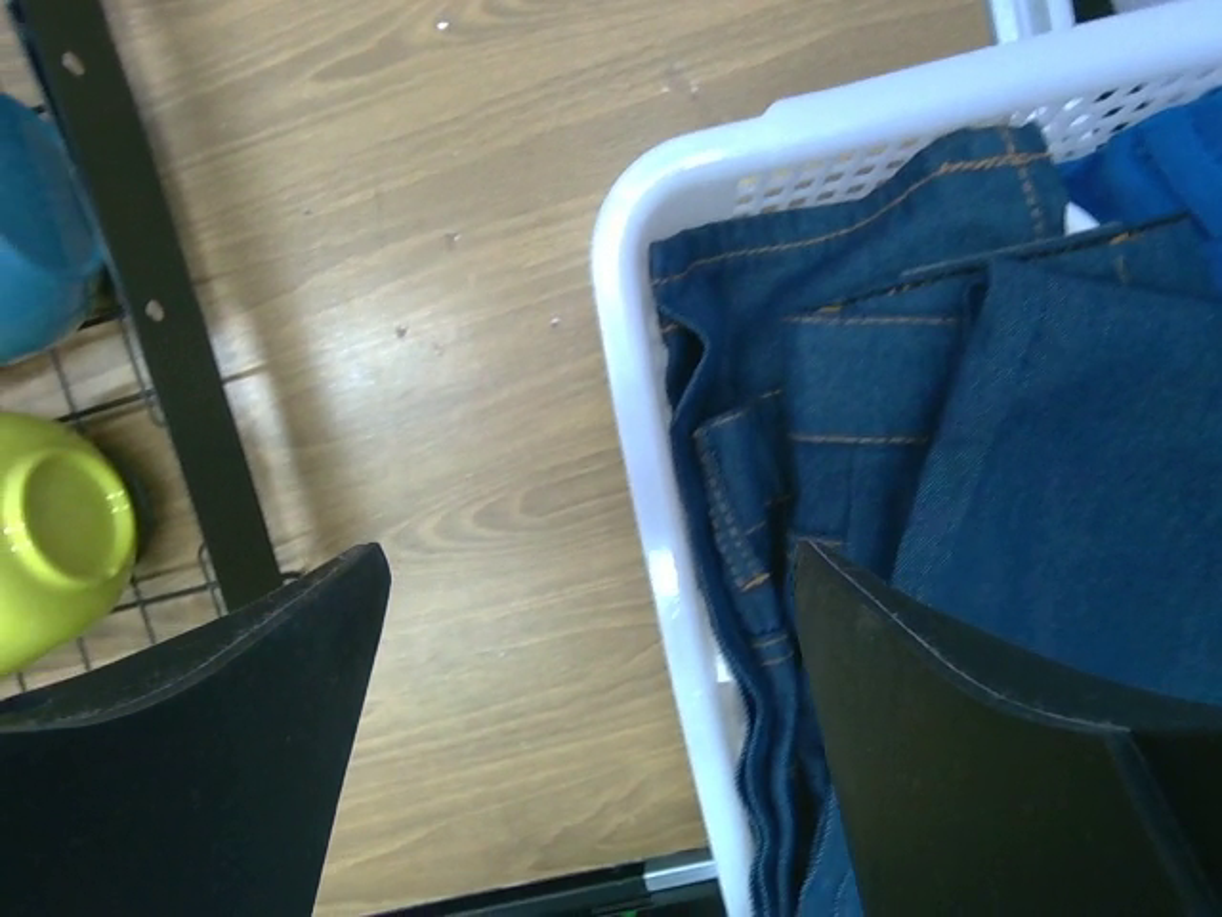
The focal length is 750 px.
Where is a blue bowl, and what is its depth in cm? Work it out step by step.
Location: (48, 239)
Opposite edges: (51, 128), (51, 344)
Size in the image = 344 - 128 = 216 px
Real size ≈ 8.6 cm
Distance from the camera = focal length × real size / size in the image = 750 × 8.6 / 216 = 29.9 cm
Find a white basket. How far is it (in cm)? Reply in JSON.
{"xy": [821, 148], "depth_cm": 22.6}
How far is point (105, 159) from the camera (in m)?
0.286
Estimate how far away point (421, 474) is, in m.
0.354
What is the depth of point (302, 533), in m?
0.362
